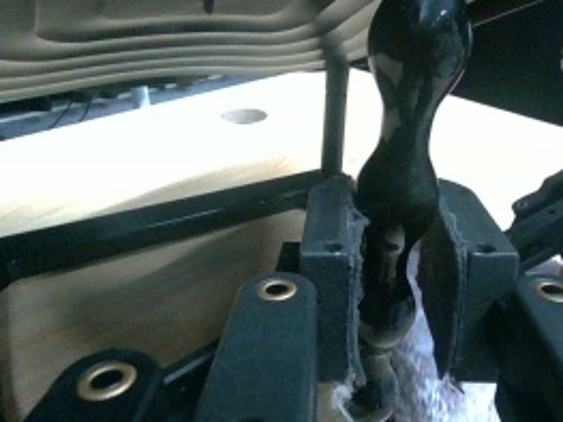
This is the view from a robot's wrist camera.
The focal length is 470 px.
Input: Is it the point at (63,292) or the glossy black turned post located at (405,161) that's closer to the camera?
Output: glossy black turned post located at (405,161)
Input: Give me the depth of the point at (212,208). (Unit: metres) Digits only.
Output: 0.322
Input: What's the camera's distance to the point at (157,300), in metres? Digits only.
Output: 0.261
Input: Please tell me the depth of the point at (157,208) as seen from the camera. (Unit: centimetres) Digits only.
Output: 32.1
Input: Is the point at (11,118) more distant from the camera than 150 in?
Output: No
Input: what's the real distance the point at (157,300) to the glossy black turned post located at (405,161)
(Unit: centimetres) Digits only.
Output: 20.4
